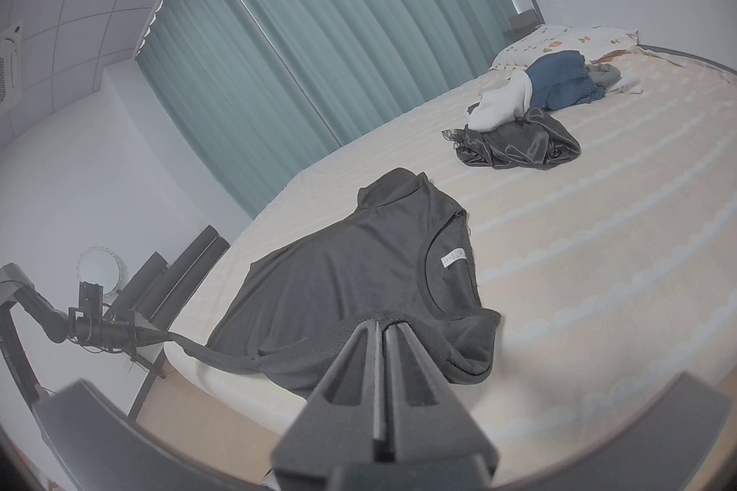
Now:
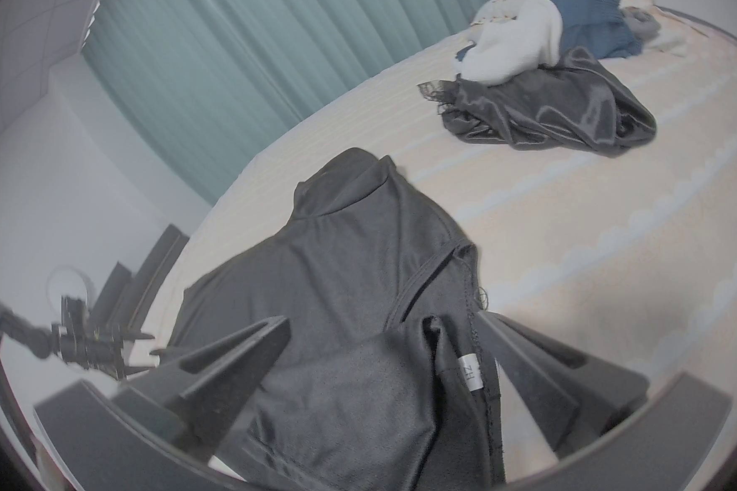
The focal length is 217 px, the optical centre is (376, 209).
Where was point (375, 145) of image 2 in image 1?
[413, 166]
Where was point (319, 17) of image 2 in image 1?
[361, 57]
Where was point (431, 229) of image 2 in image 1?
[445, 206]
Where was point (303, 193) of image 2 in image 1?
[365, 194]
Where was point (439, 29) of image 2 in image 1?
[462, 70]
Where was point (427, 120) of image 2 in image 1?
[447, 152]
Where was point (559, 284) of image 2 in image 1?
[502, 223]
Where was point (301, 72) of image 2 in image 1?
[343, 103]
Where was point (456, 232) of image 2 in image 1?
[458, 207]
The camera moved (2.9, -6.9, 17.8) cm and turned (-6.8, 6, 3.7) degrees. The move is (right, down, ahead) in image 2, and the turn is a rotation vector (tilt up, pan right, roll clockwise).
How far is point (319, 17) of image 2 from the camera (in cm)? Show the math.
Match in image 1: (361, 57)
Lens distortion: too large to triangulate
Estimated depth ≈ 100.0 cm
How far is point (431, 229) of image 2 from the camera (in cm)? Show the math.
Match in image 1: (445, 206)
Lens distortion: small
With the camera's turn undone = (445, 206) rotated by (6.8, -6, -3.7) degrees = (420, 177)
Parallax in y = 177 - 229 = -52 px
Pixels from centre = 177 - 209 = -32 px
Depth = (focal length * move down - pixels from centre * move ahead) / parallax = (217 * (-6.9) - (-32) * 17.8) / (-52) = (-1497.3 - (-569.6)) / (-52) = -927.7 / (-52) = 17.8 cm
